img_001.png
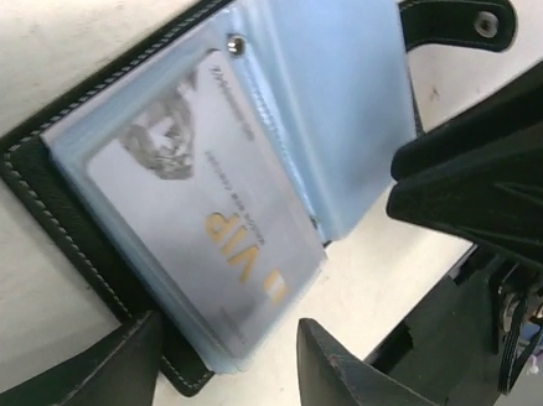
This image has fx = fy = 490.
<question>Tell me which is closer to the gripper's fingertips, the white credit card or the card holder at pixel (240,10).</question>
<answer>white credit card</answer>
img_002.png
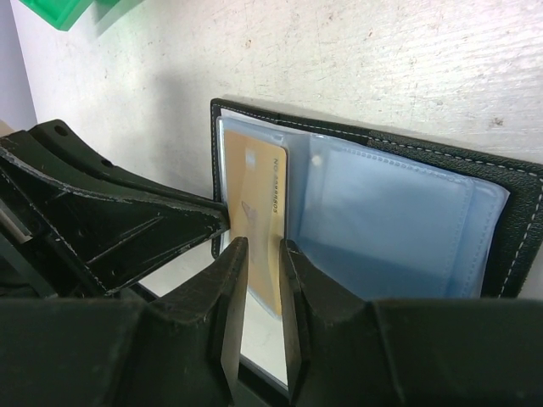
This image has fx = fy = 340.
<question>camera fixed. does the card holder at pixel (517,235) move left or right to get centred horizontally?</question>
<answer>left</answer>
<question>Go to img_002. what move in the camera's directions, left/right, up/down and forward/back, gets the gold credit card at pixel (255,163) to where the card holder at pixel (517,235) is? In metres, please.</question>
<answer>right by 0.076; down by 0.028; back by 0.064</answer>
